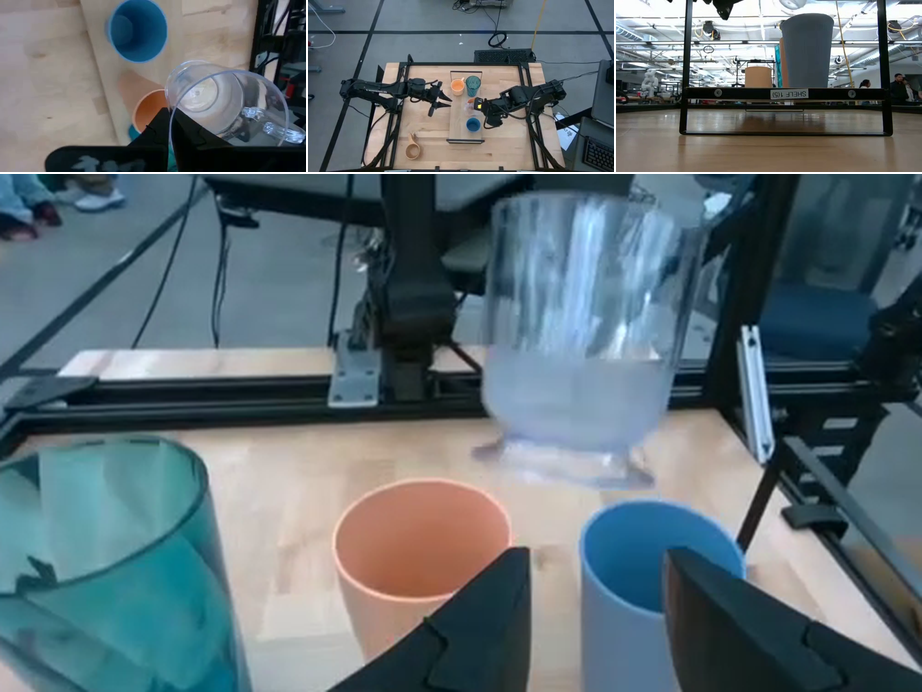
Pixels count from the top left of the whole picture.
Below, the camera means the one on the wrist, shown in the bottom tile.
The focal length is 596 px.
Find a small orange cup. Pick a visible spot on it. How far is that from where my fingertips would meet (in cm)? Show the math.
Where the fingertips would meet: pixel (600, 578), depth ≈ 11.0 cm
Small orange cup: pixel (420, 559), depth ≈ 30.2 cm
Forward = object depth - fingertip depth = 30.2 - 11.0 = 19.2 cm
Right of the fingertips ≈ -7.4 cm
Down from the fingertips ≈ 2.4 cm
Distance = sqrt(forward^2 + right^2 + down^2) = sqrt(19.2^2 + (-7.4)^2 + 2.4^2) = 20.7 cm
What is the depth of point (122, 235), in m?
3.61
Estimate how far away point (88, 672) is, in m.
0.22
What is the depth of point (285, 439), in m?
0.61
